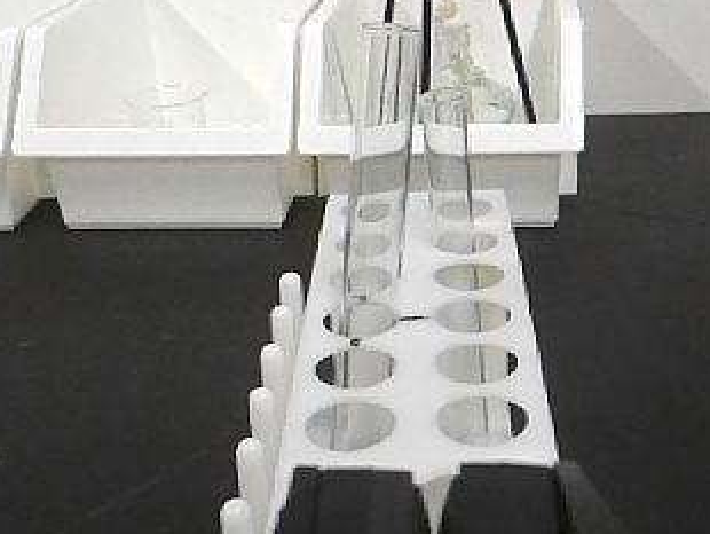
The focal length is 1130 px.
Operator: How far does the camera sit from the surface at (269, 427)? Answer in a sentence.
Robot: The surface at (269, 427) lies at roughly 364 millimetres from the camera.
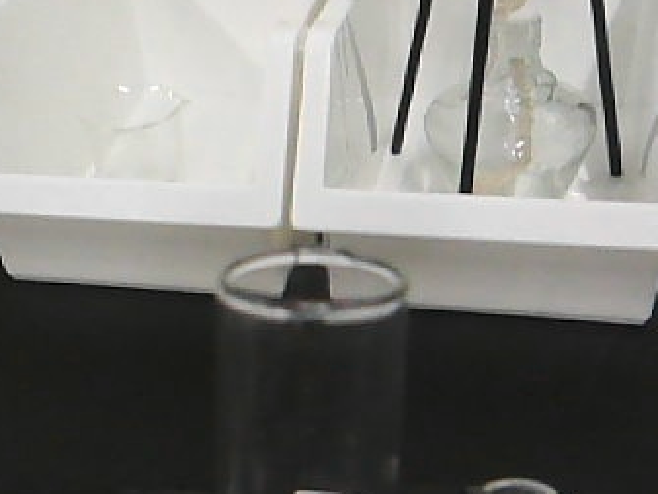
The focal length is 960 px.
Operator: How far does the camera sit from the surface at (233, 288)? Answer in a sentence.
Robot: The surface at (233, 288) lies at roughly 103 millimetres from the camera.
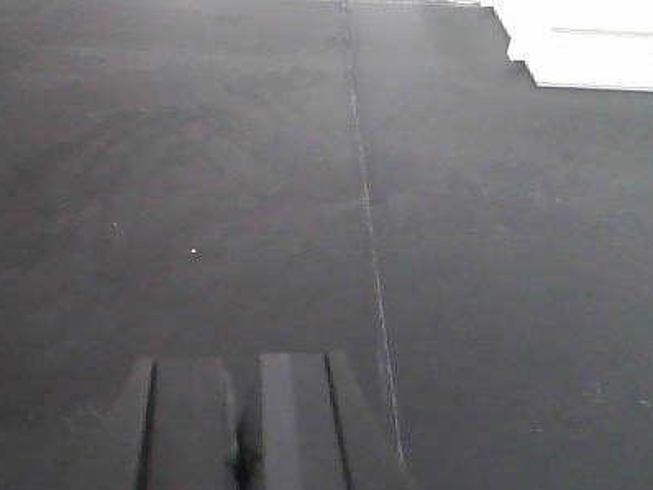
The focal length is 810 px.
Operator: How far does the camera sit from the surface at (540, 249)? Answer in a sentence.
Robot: The surface at (540, 249) lies at roughly 438 millimetres from the camera.
